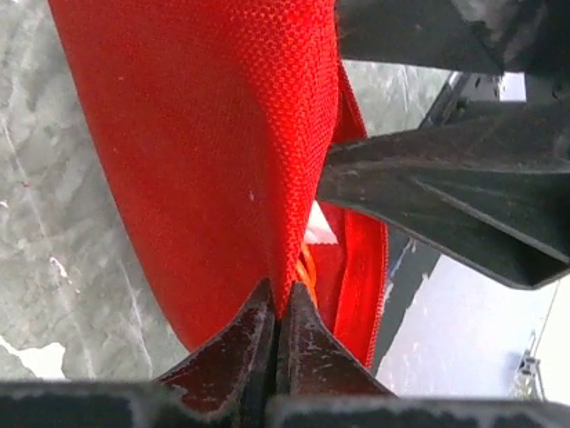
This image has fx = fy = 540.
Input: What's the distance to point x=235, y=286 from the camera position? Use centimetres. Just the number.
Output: 15.9
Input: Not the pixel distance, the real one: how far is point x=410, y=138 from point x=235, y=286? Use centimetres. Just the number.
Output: 6.7
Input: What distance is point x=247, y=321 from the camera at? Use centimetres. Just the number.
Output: 11.0
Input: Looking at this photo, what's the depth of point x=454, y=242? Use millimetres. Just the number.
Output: 153
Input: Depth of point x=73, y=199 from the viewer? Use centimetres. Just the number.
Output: 23.2
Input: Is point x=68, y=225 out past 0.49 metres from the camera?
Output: no
